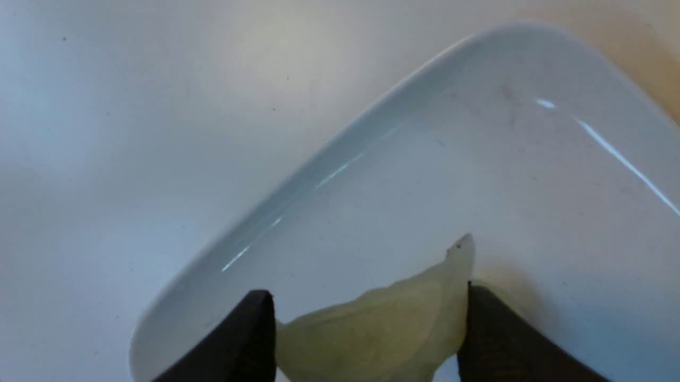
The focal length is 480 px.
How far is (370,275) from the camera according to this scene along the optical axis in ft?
0.66

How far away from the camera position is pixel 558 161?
7.08 inches

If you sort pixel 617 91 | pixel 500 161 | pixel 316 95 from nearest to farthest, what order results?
pixel 617 91, pixel 500 161, pixel 316 95

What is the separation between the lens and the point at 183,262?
0.743ft

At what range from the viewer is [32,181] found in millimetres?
245

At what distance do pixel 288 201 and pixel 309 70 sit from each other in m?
0.06

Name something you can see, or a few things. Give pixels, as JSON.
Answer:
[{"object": "pale green dumpling", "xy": [382, 329]}]

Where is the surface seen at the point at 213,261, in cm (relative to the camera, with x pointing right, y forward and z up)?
(-6.0, 21.3, -2.7)

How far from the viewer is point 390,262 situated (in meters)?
0.20

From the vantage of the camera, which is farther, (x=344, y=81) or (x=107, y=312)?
(x=107, y=312)

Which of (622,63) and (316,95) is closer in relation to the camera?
(622,63)

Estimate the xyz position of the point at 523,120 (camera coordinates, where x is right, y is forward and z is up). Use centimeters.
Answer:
(6.4, 18.0, 3.0)

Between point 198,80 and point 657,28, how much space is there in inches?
7.29

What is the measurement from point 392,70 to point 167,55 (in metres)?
0.10

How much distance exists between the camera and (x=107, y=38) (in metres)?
0.23

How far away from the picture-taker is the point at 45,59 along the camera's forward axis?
23.7 cm

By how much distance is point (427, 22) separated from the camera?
0.19 m

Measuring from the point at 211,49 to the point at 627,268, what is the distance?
192 mm
